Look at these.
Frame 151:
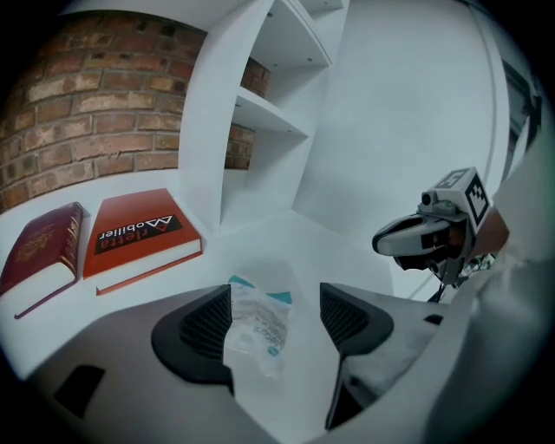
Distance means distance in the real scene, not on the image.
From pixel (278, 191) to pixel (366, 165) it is 47.0 centimetres.
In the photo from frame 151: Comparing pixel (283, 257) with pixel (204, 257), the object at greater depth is pixel (283, 257).
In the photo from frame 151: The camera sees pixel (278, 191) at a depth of 44.8 centimetres.
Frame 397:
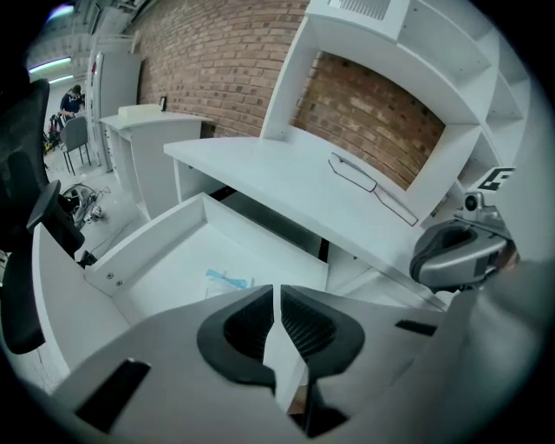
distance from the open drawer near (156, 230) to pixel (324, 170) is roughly 45.8 centimetres
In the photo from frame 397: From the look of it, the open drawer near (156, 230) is 20.7 centimetres from the camera.
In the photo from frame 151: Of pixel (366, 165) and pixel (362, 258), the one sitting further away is pixel (366, 165).
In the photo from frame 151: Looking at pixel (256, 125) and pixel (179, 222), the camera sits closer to pixel (179, 222).
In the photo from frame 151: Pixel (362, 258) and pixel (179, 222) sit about 41.7 centimetres from each other.
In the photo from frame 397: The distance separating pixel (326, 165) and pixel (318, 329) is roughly 51.6 centimetres.
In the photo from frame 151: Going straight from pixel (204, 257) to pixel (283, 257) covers 13.9 centimetres.
